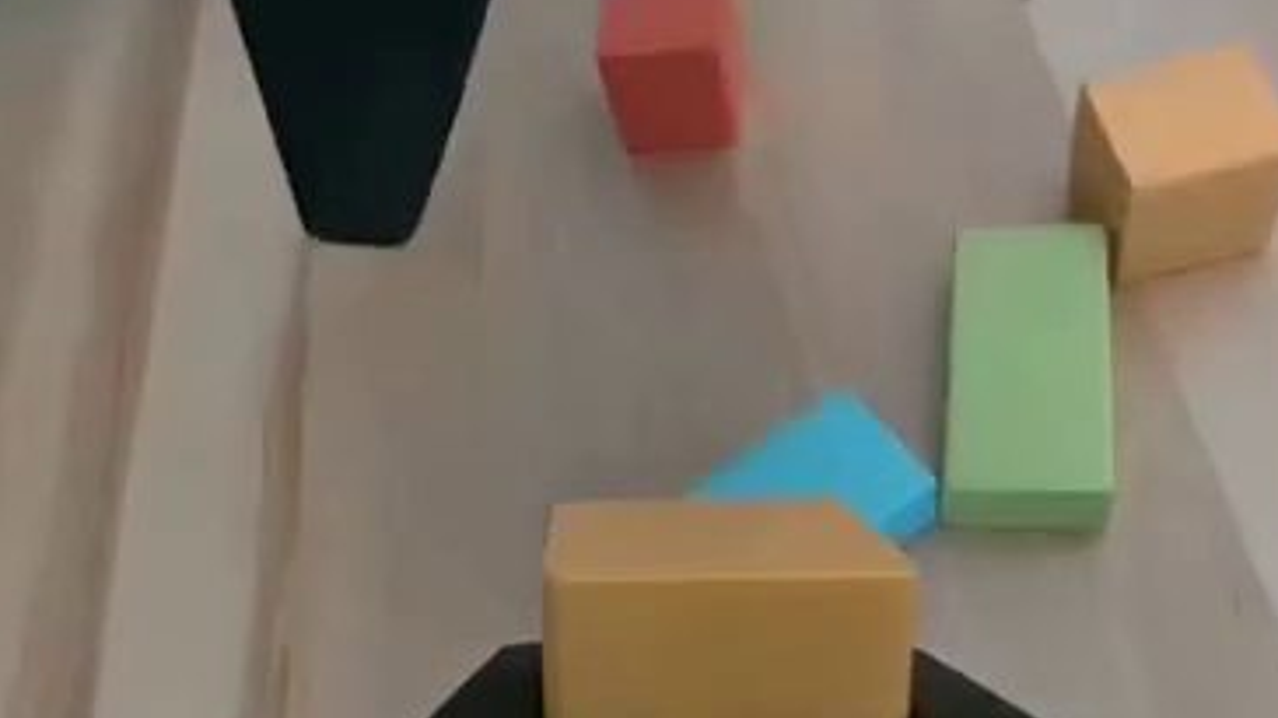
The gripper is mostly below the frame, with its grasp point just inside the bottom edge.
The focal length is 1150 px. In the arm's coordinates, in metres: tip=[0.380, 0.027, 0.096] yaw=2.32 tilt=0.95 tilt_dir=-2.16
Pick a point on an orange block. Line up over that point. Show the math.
Orange block: pixel (730, 712)
Spot straight below the gripper: (713, 689)
Gap right in the picture ≈ 0.005 m
Gap up in the picture ≈ -0.010 m
Picture right, in the arm's axes = (cos(yaw), sin(yaw)) = (cos(2.32), sin(2.32)) = (-0.681, 0.732)
Picture up, in the arm's axes = (-sin(yaw), cos(yaw)) = (-0.732, -0.681)
Move = gap right * picture right + gap up * picture up = 0.005 * (-0.681, 0.732) + (-0.010) * (-0.732, -0.681) = (0.004, 0.010) m
Target = tip + move = (0.380, 0.027) + (0.004, 0.010) = (0.384, 0.037) m
Length of the move = sqrt(0.004^2 + 0.010^2) = 0.011 m
Already lined up (within 0.02 m)? 0.011 < 0.02, so yes
